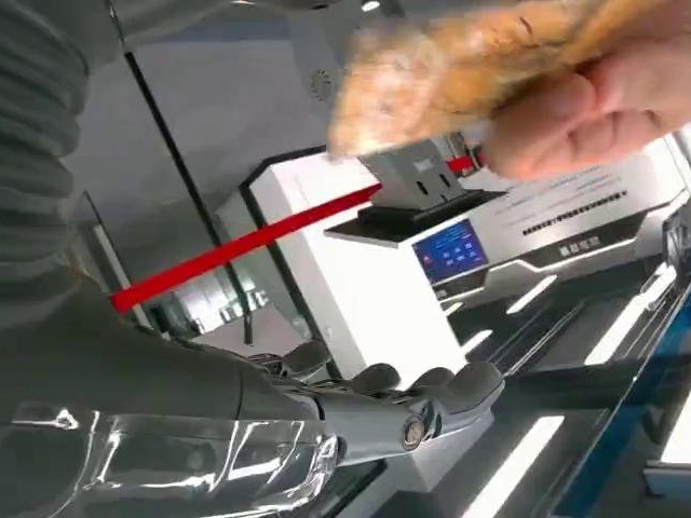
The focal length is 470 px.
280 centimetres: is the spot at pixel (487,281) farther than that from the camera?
yes
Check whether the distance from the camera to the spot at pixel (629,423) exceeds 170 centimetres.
yes
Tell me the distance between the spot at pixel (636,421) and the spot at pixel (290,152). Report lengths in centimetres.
289 centimetres
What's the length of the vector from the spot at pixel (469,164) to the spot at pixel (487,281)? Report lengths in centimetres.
438 centimetres
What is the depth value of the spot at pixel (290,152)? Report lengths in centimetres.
340 centimetres
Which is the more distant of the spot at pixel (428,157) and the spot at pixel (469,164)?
the spot at pixel (469,164)
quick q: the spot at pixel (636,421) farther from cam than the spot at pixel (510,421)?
no
